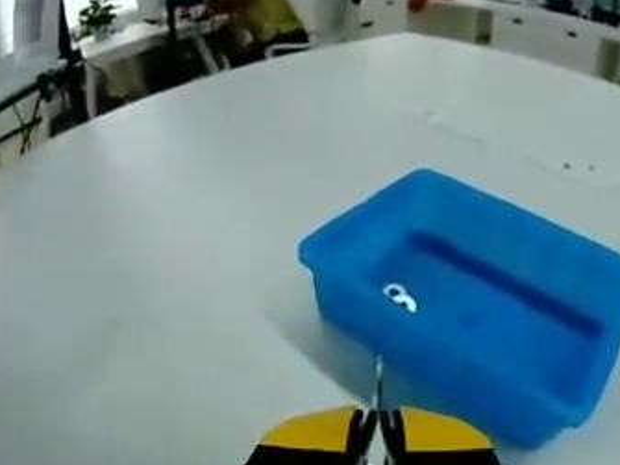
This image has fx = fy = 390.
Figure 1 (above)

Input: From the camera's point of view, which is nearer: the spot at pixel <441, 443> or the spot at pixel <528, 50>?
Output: the spot at pixel <441, 443>
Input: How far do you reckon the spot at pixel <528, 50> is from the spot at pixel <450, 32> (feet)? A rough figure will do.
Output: 4 feet
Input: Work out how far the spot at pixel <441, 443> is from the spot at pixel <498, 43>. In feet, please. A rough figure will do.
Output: 9 feet
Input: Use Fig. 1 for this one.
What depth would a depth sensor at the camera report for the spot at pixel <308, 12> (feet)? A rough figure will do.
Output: 12 feet
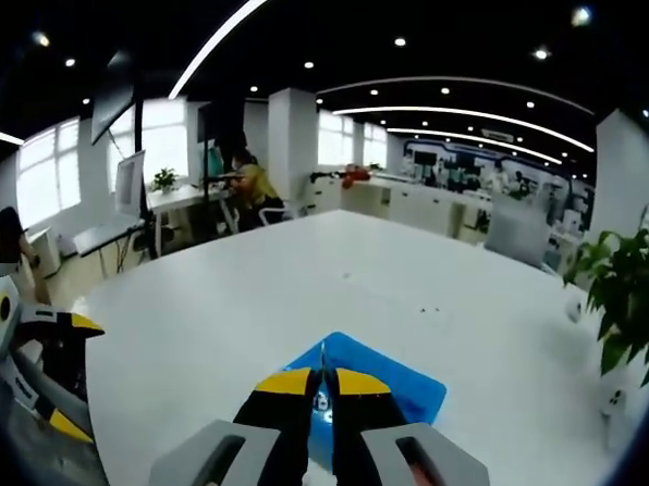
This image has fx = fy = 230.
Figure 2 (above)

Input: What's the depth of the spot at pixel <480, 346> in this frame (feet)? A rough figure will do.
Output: 1 foot
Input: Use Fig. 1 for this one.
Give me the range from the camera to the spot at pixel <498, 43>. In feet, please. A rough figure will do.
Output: 7 feet
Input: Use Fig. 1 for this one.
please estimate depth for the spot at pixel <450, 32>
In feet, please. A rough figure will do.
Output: 10 feet
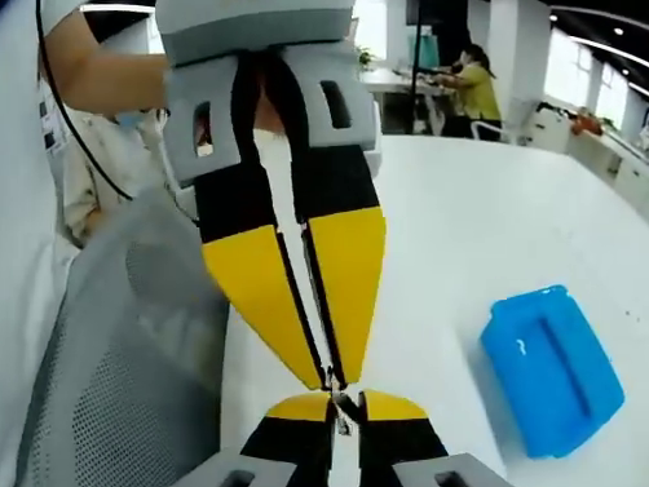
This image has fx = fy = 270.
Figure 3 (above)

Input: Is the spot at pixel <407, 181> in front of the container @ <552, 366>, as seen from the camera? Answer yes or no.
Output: no
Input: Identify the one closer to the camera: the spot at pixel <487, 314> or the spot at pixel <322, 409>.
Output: the spot at pixel <322, 409>
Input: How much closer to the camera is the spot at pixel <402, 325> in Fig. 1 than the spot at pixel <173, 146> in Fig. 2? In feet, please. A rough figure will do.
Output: 11 feet
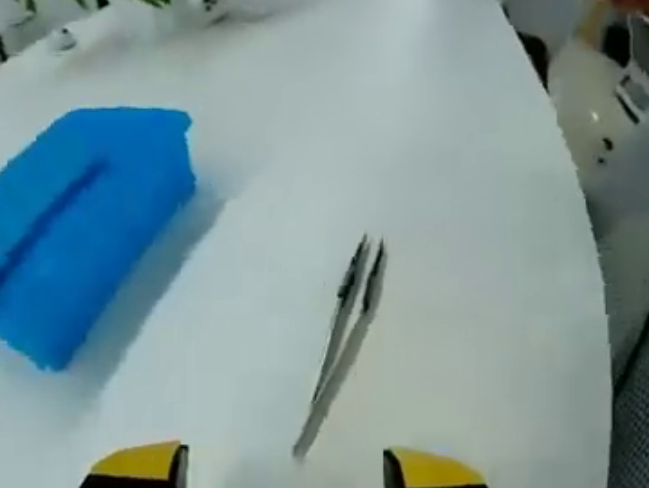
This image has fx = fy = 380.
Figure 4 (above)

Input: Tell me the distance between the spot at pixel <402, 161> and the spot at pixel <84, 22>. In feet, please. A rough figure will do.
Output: 3 feet
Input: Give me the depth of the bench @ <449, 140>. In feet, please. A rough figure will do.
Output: 1 foot
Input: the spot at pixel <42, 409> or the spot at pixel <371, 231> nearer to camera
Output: the spot at pixel <42, 409>
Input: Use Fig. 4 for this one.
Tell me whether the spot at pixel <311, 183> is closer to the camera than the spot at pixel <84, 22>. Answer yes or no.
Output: yes
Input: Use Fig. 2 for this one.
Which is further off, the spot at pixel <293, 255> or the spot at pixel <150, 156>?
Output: the spot at pixel <150, 156>
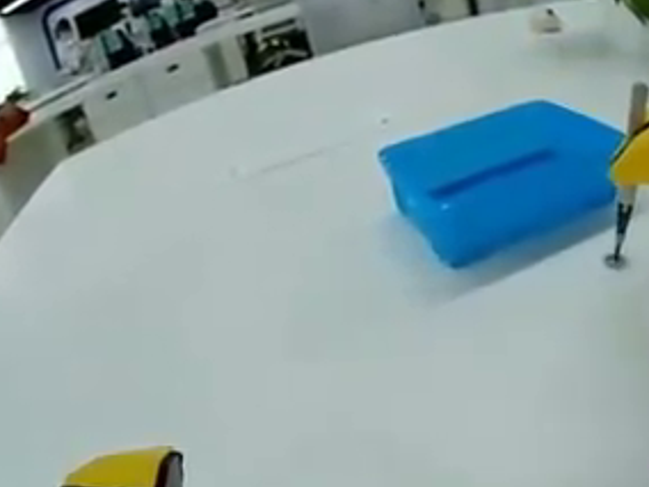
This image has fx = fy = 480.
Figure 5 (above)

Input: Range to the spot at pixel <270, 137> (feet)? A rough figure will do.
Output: 2 feet
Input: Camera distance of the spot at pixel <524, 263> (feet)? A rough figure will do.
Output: 1 foot
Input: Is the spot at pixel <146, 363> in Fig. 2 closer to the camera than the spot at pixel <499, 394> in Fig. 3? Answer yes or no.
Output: no
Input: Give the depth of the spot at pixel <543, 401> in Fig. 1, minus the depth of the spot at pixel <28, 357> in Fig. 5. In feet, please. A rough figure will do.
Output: -1 foot
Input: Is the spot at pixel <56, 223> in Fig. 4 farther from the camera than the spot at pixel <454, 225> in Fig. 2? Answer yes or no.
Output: no
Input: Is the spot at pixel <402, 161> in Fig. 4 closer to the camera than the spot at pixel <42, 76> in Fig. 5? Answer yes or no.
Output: yes
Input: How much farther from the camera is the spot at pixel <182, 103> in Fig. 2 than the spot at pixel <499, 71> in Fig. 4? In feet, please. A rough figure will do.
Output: 9 feet
